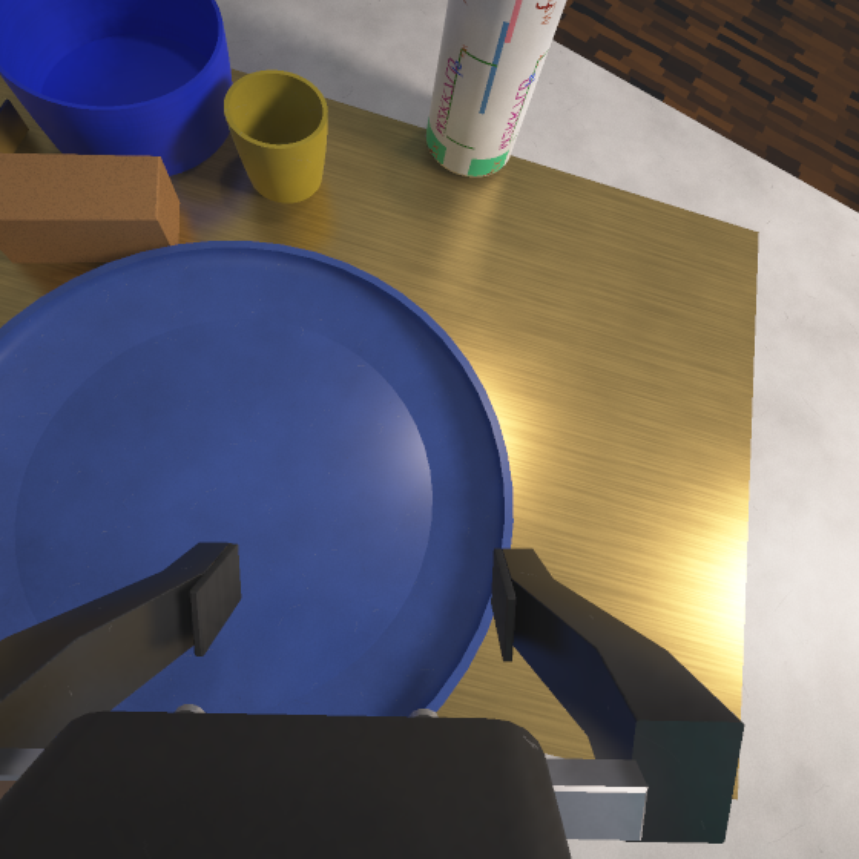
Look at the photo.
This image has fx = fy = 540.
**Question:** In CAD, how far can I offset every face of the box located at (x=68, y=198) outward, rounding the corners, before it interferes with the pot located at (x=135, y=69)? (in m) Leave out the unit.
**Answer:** 0.012

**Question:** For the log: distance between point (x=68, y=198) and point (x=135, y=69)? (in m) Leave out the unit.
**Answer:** 0.119

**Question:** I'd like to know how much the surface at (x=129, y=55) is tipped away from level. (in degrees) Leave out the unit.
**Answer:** 0

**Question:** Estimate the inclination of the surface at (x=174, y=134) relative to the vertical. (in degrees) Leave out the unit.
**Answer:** 4

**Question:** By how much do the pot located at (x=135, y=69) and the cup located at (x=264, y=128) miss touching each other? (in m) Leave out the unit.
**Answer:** 0.012

